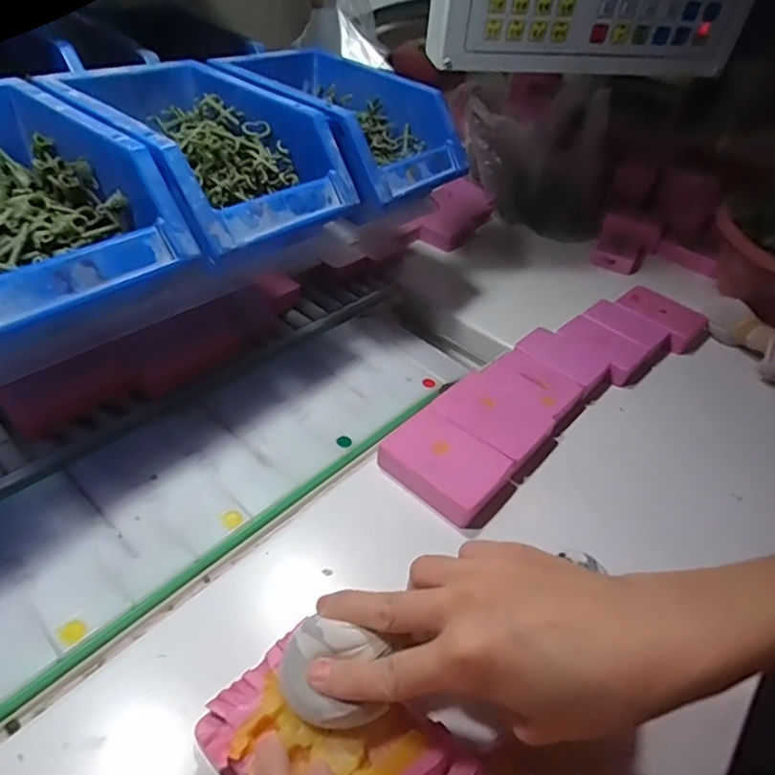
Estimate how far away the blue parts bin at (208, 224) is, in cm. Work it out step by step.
Edges: (36, 78), (357, 203)
Actual size ≈ 22.9 cm
Size in pixels = √((357 - 36)² + (203 - 78)²) = 344 px
Focal length ≈ 540 px
Depth = focal length · actual size / size in pixels = 540 · 22.9 / 344 = 35.9 cm
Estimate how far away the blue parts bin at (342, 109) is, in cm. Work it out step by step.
Edges: (209, 62), (465, 172)
Actual size ≈ 23.1 cm
Size in pixels = √((465 - 209)² + (172 - 62)²) = 279 px
Depth = focal length · actual size / size in pixels = 540 · 23.1 / 279 = 44.7 cm
